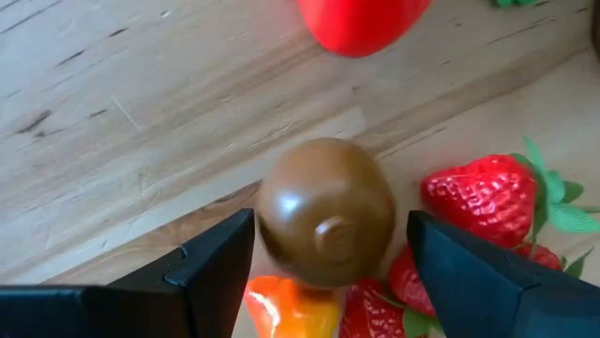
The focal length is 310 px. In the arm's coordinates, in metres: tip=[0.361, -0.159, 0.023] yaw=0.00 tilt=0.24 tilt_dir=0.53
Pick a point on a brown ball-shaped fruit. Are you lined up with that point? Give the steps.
Brown ball-shaped fruit: pixel (325, 211)
Where the gripper would land: (330, 224)
Offset right in the picture ≈ -0.007 m
Offset up in the picture ≈ 0.012 m
Picture right, in the arm's axes = (cos(yaw), sin(yaw)) = (cos(0.00), sin(0.00)) = (1.000, 0.000)
Picture up, in the arm's axes = (-sin(yaw), cos(yaw)) = (0.000, 1.000)
Move = offset right * picture right + offset up * picture up = -0.007 * (1.000, 0.000) + 0.012 * (0.000, 1.000) = (-0.007, 0.012) m
New position = tip + move = (0.361, -0.159) + (-0.007, 0.012) = (0.354, -0.147) m
Length of the move = sqrt((-0.007)^2 + 0.012^2) = 0.014 m
Lined up (within 0.02 m)? 0.014 < 0.02, so yes
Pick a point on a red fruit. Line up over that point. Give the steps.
Red fruit: pixel (478, 195)
Where the gripper would land: (330, 224)
Offset right in the picture ≈ 0.044 m
Offset up in the picture ≈ 0.013 m
Picture right, in the arm's axes = (cos(yaw), sin(yaw)) = (cos(0.00), sin(0.00)) = (1.000, 0.000)
Picture up, in the arm's axes = (-sin(yaw), cos(yaw)) = (0.000, 1.000)
Move = offset right * picture right + offset up * picture up = 0.044 * (1.000, 0.000) + 0.013 * (0.000, 1.000) = (0.044, 0.013) m
New position = tip + move = (0.361, -0.159) + (0.044, 0.013) = (0.405, -0.146) m
Length of the move = sqrt(0.044^2 + 0.013^2) = 0.046 m
Lined up to begin with (within 0.02 m)? 0.046 >= 0.02, so no
